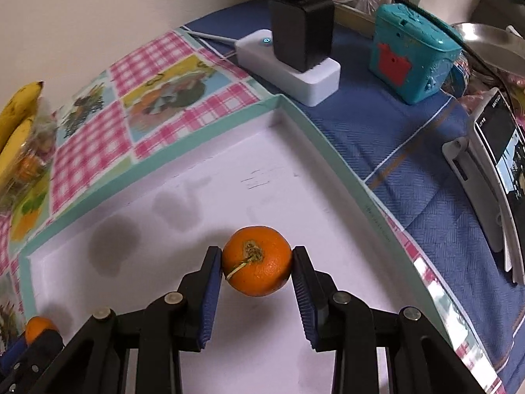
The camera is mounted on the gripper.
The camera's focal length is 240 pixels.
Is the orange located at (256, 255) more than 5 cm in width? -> no
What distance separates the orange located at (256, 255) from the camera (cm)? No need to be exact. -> Looks like 10 cm.
